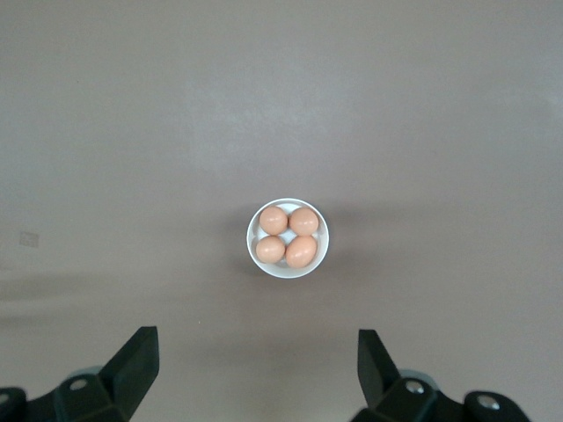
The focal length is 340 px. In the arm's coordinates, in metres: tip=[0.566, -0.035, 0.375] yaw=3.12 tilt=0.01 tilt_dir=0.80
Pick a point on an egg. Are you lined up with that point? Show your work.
Egg: pixel (300, 252)
Where the gripper would land: (275, 226)
Offset right in the image ≈ 0.036 m
Offset up in the image ≈ -0.040 m
Image right, in the arm's axes = (cos(yaw), sin(yaw)) = (cos(3.12), sin(3.12)) = (-1.000, 0.022)
Image up, in the arm's axes = (-sin(yaw), cos(yaw)) = (-0.022, -1.000)
Move = offset right × image right + offset up × image up = 0.036 × (-1.000, 0.022) + (-0.040) × (-0.022, -1.000) = (-0.035, 0.041) m
New position = tip + move = (0.566, -0.035) + (-0.035, 0.041) = (0.531, 0.006) m
Distance to move = √((-0.035)² + 0.041²) = 0.054 m
Lined up (within 0.02 m)? 0.054 ≥ 0.02, so no
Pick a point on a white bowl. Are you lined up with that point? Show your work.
White bowl: pixel (280, 270)
Where the gripper would land: (275, 226)
Offset right in the image ≈ 0.006 m
Offset up in the image ≈ -0.070 m
Image right, in the arm's axes = (cos(yaw), sin(yaw)) = (cos(3.12), sin(3.12)) = (-1.000, 0.022)
Image up, in the arm's axes = (-sin(yaw), cos(yaw)) = (-0.022, -1.000)
Move = offset right × image right + offset up × image up = 0.006 × (-1.000, 0.022) + (-0.070) × (-0.022, -1.000) = (-0.004, 0.070) m
New position = tip + move = (0.566, -0.035) + (-0.004, 0.070) = (0.562, 0.035) m
Distance to move = √((-0.004)² + 0.070²) = 0.070 m
Lined up (within 0.02 m)? 0.070 ≥ 0.02, so no
